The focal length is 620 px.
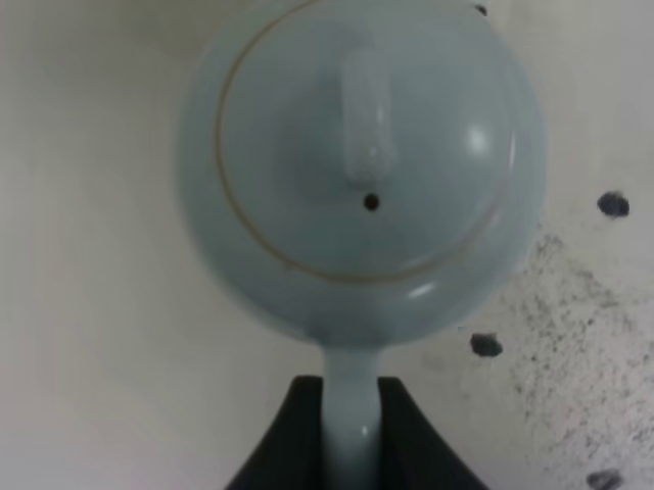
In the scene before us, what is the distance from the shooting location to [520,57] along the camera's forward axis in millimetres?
199

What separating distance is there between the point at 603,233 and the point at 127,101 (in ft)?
0.55

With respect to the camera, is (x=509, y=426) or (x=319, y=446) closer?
(x=319, y=446)

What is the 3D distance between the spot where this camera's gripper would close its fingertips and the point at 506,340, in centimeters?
10.7

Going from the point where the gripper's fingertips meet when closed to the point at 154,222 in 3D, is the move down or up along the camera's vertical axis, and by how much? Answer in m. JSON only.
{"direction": "up", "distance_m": 0.040}

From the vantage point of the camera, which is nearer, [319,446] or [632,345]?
[319,446]

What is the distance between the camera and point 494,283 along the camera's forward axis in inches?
8.16

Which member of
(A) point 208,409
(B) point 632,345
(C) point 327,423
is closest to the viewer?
(C) point 327,423

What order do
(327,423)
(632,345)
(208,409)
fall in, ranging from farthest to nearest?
(208,409), (632,345), (327,423)

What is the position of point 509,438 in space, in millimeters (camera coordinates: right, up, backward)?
(62, -67, -220)

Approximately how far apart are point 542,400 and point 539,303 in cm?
3.5

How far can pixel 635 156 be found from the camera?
19.9cm

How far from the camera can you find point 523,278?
0.690ft

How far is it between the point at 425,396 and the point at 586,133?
0.10m

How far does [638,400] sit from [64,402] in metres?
0.21

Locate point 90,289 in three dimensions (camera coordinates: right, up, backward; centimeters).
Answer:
(-9.1, -1.5, -23.4)

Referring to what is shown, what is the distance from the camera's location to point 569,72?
19.7 centimetres

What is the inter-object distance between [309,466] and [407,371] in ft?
0.45

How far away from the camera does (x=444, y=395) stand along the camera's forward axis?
221mm

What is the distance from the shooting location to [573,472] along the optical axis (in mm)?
219

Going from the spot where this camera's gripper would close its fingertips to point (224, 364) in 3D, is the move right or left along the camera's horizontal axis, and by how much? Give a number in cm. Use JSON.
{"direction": "left", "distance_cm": 4.4}

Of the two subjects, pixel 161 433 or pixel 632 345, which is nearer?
pixel 632 345

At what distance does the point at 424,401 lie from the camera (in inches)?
8.76

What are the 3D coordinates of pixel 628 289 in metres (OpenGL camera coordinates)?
(0.098, -0.013, -0.206)

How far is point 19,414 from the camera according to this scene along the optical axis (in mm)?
247

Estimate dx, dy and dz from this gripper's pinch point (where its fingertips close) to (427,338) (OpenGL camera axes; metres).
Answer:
(0.030, -0.001, -0.094)

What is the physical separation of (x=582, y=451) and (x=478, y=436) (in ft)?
0.12
